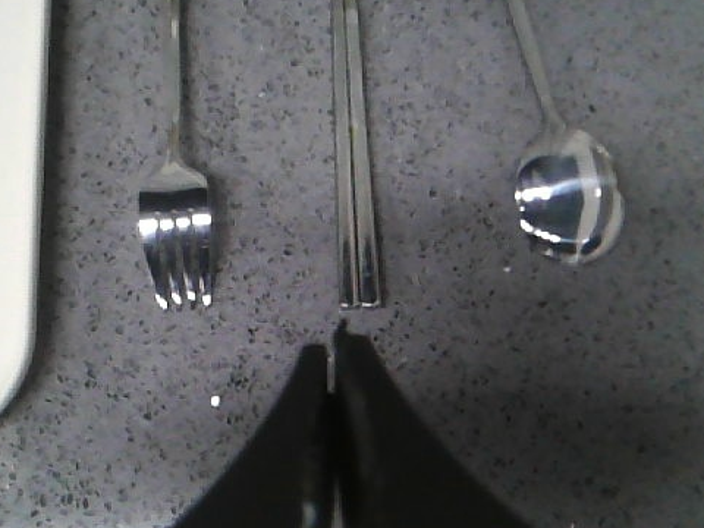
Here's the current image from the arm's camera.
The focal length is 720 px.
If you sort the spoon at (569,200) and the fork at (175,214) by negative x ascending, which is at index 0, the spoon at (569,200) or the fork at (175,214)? the spoon
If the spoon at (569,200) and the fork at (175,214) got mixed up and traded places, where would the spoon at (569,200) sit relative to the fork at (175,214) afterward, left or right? left
